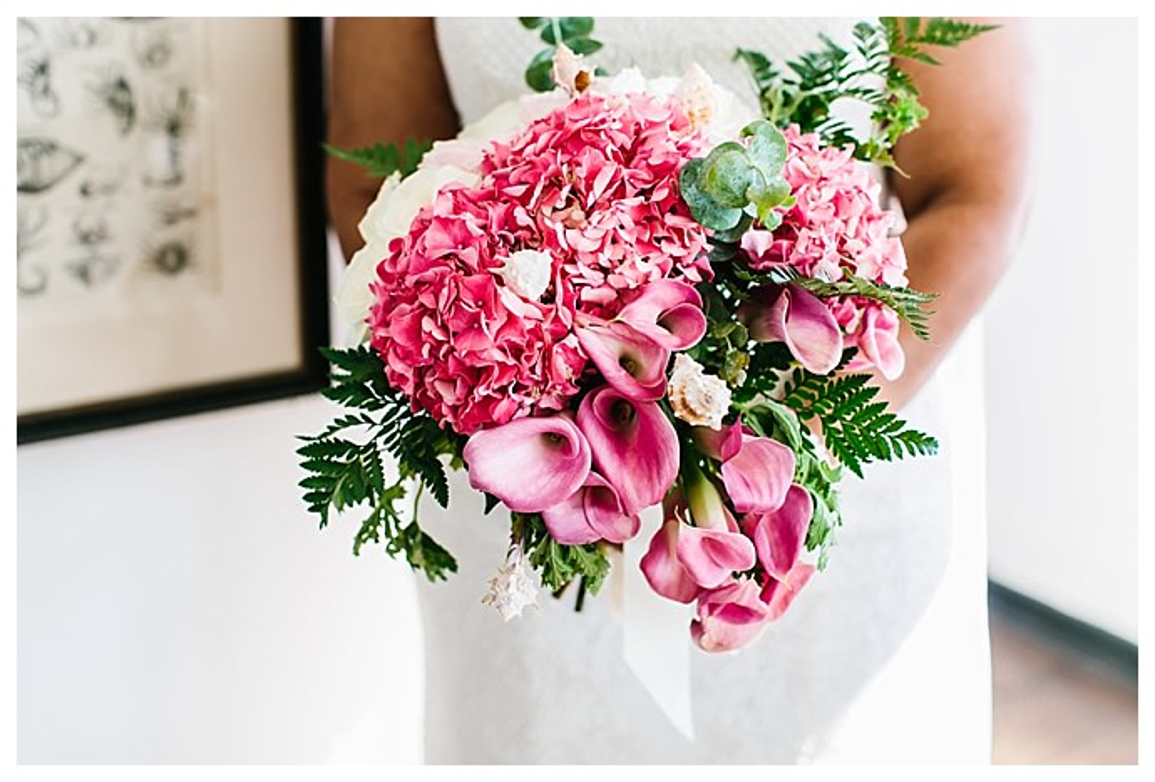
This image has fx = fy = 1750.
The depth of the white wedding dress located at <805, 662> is 1.39 m.
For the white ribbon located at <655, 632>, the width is 0.05 m.
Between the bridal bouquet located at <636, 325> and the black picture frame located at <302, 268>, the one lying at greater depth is the black picture frame.
